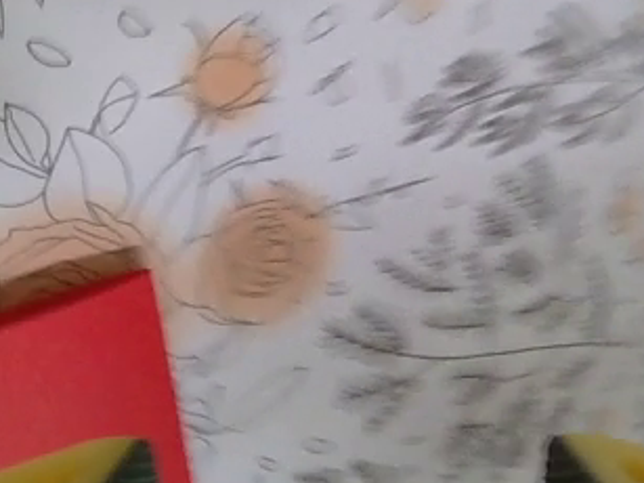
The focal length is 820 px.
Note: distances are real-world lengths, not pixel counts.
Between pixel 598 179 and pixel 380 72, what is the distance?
8.5cm

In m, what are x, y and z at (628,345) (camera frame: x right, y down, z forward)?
(0.094, 0.032, 0.253)

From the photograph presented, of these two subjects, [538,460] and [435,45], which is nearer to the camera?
[435,45]

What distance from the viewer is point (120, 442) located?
0.291 feet

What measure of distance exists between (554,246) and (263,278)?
9.1 cm

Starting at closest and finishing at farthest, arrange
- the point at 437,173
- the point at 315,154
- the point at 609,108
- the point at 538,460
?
the point at 315,154 < the point at 437,173 < the point at 609,108 < the point at 538,460

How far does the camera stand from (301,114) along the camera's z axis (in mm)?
164

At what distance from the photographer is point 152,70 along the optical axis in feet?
0.473

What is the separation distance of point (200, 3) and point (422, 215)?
7.3 cm

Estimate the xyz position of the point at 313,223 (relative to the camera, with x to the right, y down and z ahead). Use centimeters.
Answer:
(-0.2, -0.4, 17.3)

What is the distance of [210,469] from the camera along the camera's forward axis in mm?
174

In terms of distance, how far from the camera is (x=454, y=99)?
18.7cm

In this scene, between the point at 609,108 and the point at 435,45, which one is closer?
the point at 435,45

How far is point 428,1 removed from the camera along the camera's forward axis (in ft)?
0.575

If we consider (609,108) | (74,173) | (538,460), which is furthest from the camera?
(538,460)

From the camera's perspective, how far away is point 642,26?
0.220m

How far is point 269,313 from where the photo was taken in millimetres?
173

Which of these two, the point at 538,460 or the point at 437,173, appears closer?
the point at 437,173

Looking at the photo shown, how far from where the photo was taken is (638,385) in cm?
26.2

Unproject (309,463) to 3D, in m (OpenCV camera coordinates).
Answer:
(-0.003, 0.050, 0.190)

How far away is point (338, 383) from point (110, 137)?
0.259 feet

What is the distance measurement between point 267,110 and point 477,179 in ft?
0.205

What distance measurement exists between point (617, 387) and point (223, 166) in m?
0.159
